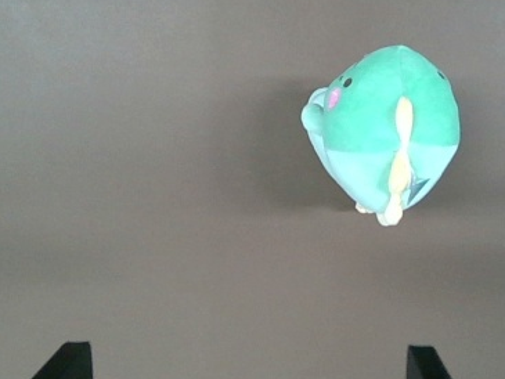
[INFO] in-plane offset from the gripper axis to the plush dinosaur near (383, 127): 8 cm to the right, 6 cm up.
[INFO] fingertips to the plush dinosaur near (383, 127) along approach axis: 22 cm.
